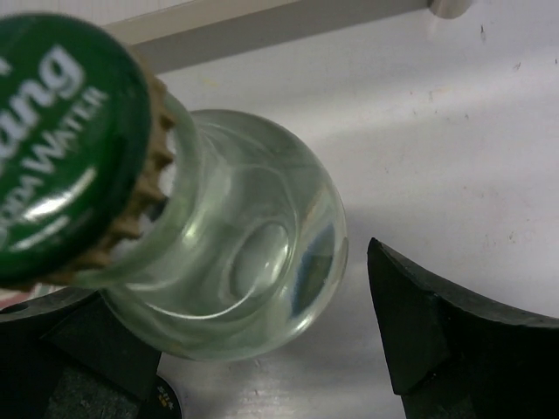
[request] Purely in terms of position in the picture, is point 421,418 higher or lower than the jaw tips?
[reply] lower
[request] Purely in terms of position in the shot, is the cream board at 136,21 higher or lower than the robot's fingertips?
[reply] higher
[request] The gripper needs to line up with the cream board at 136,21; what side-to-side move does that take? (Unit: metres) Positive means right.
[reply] -0.071
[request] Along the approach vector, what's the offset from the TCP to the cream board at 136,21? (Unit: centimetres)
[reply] 9.9
